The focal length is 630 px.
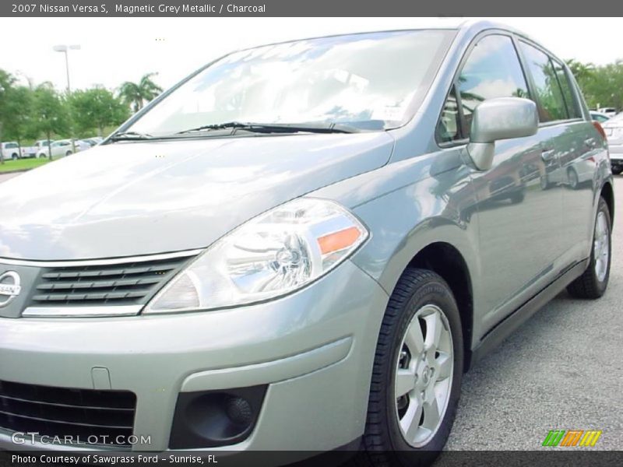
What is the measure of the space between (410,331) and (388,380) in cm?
23

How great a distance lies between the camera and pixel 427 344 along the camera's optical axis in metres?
2.24

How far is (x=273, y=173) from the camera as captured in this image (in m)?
2.03

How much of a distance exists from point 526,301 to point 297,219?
5.82 feet

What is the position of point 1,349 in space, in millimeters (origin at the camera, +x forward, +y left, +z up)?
(1756, 869, -324)

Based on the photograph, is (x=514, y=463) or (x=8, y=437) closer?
(x=8, y=437)

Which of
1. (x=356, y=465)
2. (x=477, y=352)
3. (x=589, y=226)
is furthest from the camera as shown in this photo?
(x=589, y=226)

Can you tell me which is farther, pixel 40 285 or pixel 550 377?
pixel 550 377

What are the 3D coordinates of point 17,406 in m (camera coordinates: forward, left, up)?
(1.83, 0.86, -0.51)

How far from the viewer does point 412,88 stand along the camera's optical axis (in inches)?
101

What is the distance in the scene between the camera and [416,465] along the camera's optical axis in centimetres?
215

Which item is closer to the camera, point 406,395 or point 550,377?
point 406,395

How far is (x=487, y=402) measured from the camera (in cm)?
283

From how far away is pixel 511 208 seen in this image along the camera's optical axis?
2814 mm

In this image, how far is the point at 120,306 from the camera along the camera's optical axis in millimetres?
1728

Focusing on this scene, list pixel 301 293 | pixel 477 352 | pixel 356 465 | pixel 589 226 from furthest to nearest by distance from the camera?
pixel 589 226, pixel 477 352, pixel 356 465, pixel 301 293

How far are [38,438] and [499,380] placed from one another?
6.97ft

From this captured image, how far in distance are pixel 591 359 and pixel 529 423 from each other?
36.2 inches

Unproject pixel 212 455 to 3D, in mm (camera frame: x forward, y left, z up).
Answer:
(1699, 267, -602)

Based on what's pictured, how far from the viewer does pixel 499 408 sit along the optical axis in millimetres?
2760

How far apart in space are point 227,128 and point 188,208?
2.94ft

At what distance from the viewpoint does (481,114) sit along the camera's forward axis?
100 inches

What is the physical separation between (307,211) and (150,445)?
0.79 meters
